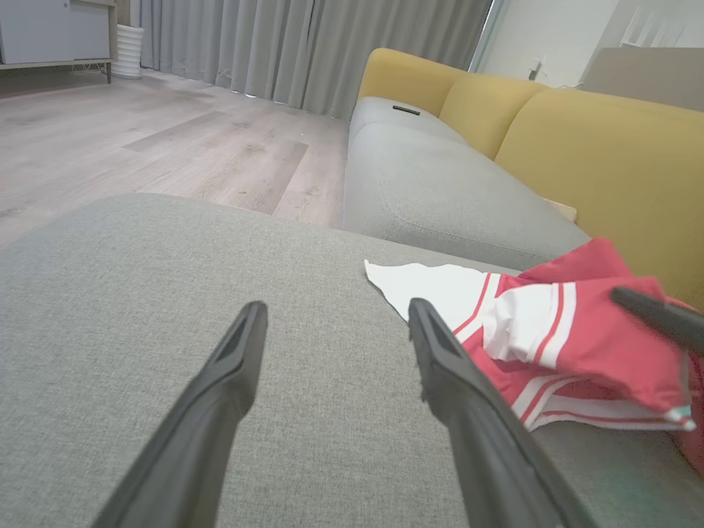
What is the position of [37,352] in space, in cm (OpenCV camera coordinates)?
(-19.3, 5.4, 20.3)

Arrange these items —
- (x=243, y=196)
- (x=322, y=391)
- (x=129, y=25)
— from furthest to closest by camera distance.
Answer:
(x=129, y=25) > (x=243, y=196) > (x=322, y=391)

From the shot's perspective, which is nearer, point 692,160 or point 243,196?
point 692,160

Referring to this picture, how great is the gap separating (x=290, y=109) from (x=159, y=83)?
44.00 inches

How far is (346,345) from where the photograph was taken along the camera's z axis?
0.886 feet

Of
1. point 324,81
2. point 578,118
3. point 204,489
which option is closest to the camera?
point 204,489

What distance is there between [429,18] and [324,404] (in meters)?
3.850

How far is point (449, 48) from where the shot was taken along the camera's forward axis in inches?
132.41

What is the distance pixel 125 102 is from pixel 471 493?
8.840 ft

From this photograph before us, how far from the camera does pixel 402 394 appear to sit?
24.3cm

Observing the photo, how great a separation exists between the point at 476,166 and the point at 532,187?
0.913ft

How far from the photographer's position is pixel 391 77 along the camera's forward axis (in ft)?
8.818

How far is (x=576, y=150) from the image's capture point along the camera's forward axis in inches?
44.08

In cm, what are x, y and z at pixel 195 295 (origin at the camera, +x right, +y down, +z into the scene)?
(-12.4, 2.5, 27.7)

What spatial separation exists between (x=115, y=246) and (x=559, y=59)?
2328 mm

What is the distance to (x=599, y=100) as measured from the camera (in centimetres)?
114.8

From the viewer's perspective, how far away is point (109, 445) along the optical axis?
0.556 ft

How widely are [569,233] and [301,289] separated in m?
0.743

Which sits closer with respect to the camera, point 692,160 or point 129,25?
point 692,160

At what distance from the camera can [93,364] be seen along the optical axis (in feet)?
0.671

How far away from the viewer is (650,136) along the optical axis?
0.876 metres

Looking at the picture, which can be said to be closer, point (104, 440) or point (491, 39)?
point (104, 440)

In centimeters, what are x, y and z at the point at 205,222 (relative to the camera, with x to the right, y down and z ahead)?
(-16.3, -4.6, 39.5)
